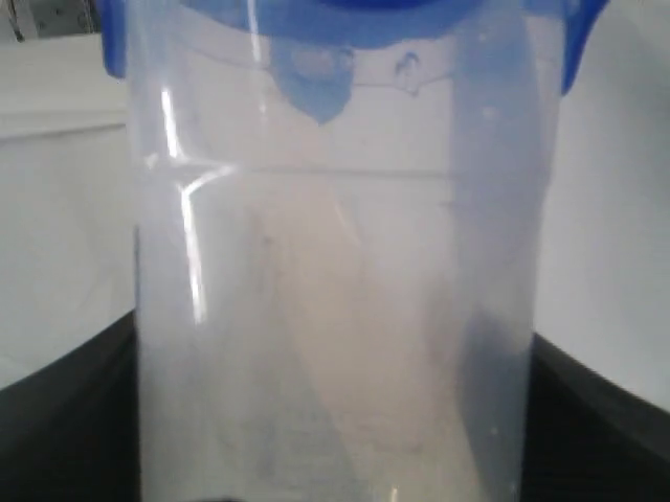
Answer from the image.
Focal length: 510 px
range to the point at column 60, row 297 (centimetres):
47.8
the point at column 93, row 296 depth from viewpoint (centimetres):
48.6
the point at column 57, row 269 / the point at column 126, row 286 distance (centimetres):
6.6
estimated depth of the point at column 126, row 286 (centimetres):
49.9
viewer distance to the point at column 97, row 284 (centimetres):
49.3
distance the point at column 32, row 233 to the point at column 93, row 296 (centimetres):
9.8
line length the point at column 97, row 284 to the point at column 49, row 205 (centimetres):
11.4
